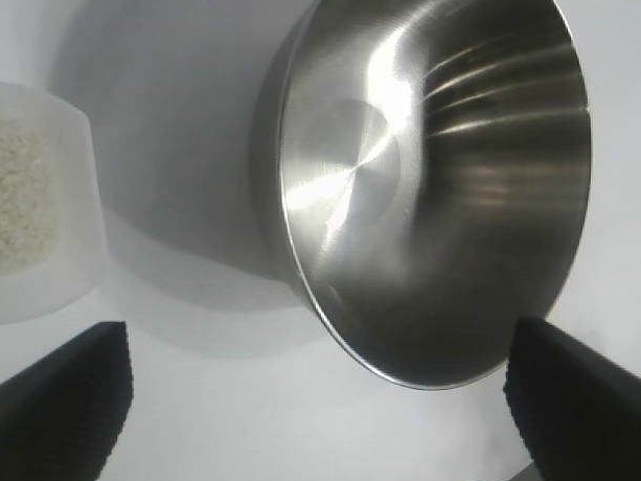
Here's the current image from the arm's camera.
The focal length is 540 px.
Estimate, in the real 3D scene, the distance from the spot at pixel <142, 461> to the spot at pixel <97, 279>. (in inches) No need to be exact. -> 4 in
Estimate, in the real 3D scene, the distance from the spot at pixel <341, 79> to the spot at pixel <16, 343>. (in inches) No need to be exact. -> 8 in
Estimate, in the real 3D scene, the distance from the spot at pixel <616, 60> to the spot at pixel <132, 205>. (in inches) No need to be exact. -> 15 in
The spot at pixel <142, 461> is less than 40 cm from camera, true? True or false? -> true
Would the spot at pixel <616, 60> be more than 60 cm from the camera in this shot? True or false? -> false
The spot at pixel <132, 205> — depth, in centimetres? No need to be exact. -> 26 cm
